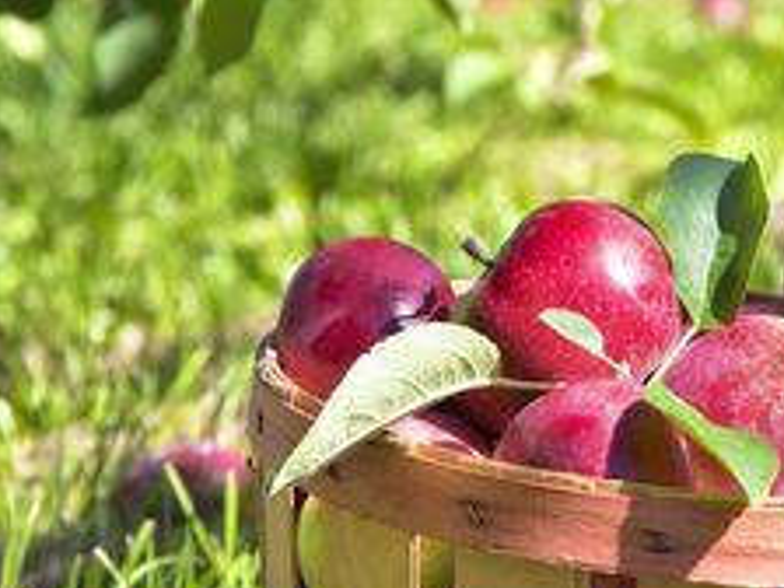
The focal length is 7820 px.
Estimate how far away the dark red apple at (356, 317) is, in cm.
256.7
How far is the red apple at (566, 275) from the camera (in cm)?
254.2
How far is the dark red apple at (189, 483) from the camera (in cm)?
290.1
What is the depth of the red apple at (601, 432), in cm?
249.0
